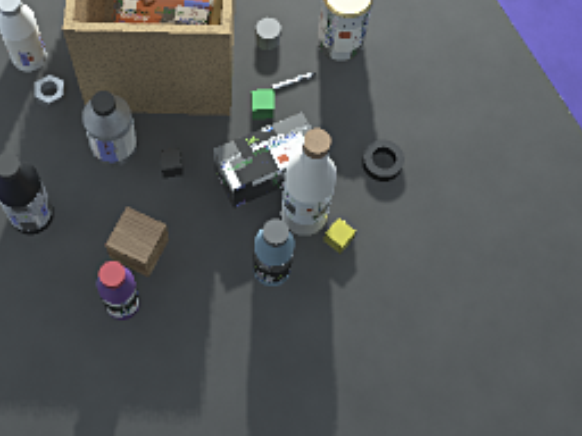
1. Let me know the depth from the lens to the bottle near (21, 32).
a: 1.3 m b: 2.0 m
a: 1.3 m
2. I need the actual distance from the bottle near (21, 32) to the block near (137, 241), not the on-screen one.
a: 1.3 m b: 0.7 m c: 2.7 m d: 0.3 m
d: 0.3 m
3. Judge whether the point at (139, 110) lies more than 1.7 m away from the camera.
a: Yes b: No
b: No
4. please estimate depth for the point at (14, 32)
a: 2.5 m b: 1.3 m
b: 1.3 m
